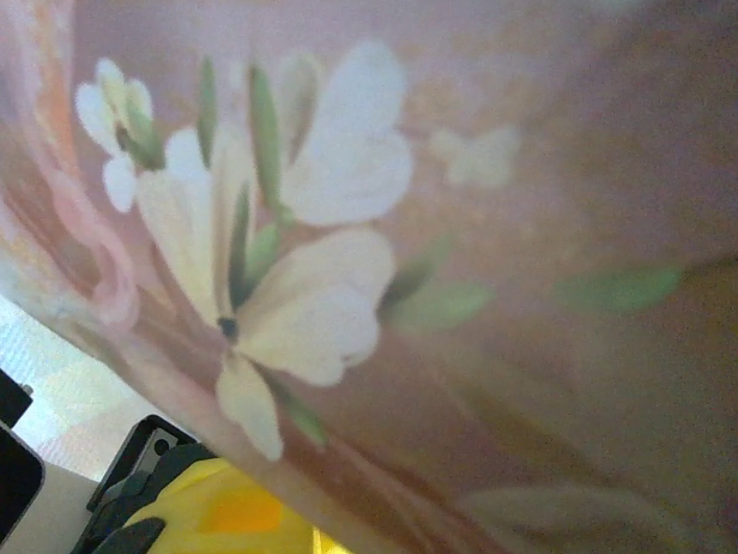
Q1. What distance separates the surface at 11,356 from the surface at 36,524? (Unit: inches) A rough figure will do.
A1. 15 inches

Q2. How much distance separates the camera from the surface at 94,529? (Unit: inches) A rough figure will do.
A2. 5 inches

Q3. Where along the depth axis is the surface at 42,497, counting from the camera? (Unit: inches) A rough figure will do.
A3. 5 inches

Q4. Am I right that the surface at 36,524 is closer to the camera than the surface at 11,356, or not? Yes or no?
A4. yes

